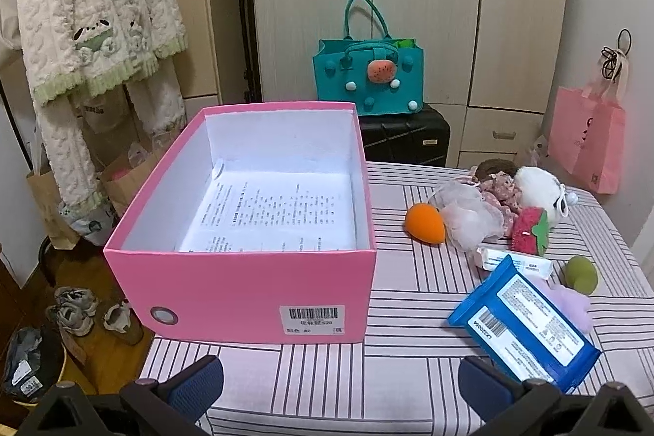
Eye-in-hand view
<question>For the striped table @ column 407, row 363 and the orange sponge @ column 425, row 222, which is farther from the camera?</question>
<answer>Farther: the orange sponge</answer>
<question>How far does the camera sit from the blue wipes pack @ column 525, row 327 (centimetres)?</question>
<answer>Around 28.2 centimetres.</answer>
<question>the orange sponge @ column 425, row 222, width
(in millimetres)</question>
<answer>That'd be about 48 millimetres.</answer>
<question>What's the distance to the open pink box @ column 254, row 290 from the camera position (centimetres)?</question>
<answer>26.1 centimetres.</answer>
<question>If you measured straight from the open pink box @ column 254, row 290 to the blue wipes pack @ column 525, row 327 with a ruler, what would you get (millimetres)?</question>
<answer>224 millimetres</answer>
